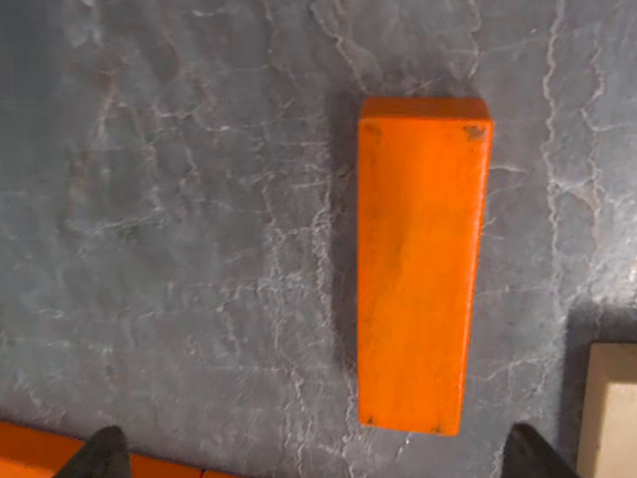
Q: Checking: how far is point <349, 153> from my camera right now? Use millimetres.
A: Approximately 132 millimeters.
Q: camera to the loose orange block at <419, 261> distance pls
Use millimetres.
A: Approximately 128 millimeters.
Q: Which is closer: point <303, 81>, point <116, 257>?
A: Point <303, 81>.
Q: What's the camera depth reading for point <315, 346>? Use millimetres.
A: Approximately 167 millimeters.
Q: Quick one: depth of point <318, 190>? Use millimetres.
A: Approximately 140 millimeters.
